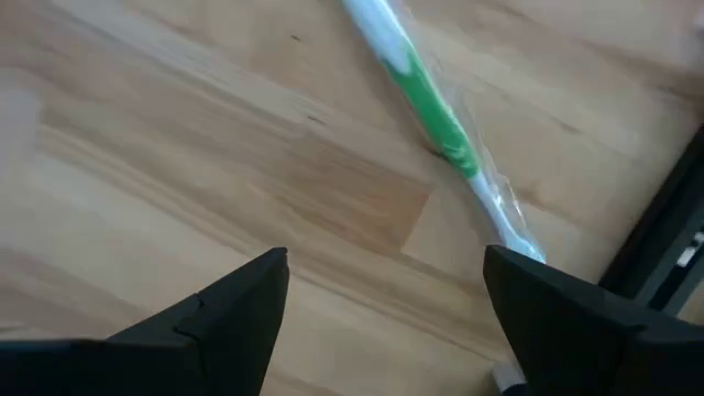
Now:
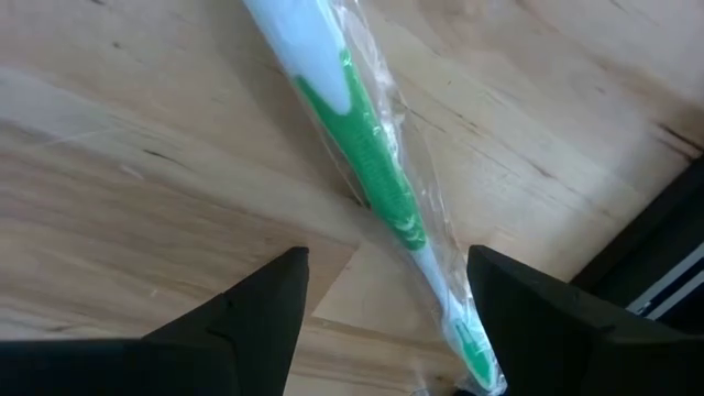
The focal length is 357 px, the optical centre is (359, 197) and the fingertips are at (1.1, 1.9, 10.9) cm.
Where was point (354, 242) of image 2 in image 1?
[431, 184]
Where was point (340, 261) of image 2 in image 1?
[421, 200]
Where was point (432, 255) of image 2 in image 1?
[485, 182]
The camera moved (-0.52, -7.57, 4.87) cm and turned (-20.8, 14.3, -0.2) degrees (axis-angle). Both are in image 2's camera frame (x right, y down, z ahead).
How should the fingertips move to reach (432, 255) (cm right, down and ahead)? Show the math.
Same point in image 1: (485, 182)
Lens distortion: small
Without the rotation = (485, 182) rotated by (20.8, -14.3, 0.2) degrees = (397, 49)
Shift in y = 49 - 255 = -206 px
Pixels from centre = 49 - 197 = -148 px
Depth = (focal length * move down - pixels from centre * move ahead) / shift = (357 * (-7.57) - (-148) * 4.87) / (-206) = (-2702.49 - (-720.76)) / (-206) = -1981.73 / (-206) = 9.6 cm
Right of the camera = (x - centre x) * depth / focal length = (432 - 359) * 9.6 / 357 = 2.0 cm
Down from the camera = (y - centre y) * depth / focal length = (255 - 197) * 9.6 / 357 = 1.6 cm
From the fingertips = (right, down, depth) - fingertips = (2.0, 1.6, 9.6) - (1.1, 1.9, 10.9) = (0.9, -0.3, -1.3) cm
Between the fingers? yes
